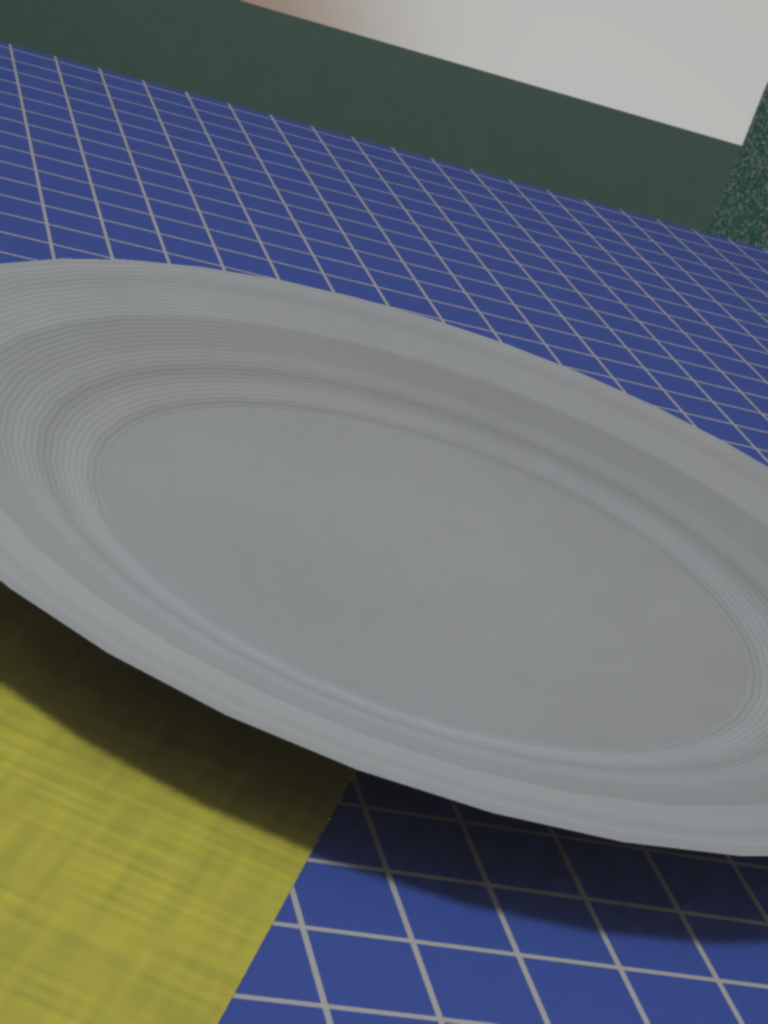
From the camera, the spot at pixel (x=309, y=297) is more distant than the plate seen at (x=393, y=544) by 10cm.
The straight-line distance between the spot at pixel (x=565, y=622) and the spot at pixel (x=434, y=538) is 4cm.
From where the picture was taken, the spot at pixel (x=565, y=622) is about 44cm away.
The spot at pixel (x=309, y=297) and the plate seen at (x=393, y=544) sit about 12cm from each other.
